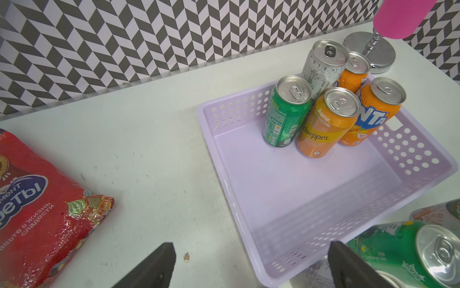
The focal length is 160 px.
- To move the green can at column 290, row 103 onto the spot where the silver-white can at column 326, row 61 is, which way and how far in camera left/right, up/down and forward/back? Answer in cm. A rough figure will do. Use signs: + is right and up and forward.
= [+5, +5, -1]
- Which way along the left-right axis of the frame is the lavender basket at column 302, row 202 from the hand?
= right
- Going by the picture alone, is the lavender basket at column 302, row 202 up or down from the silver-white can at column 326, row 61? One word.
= down
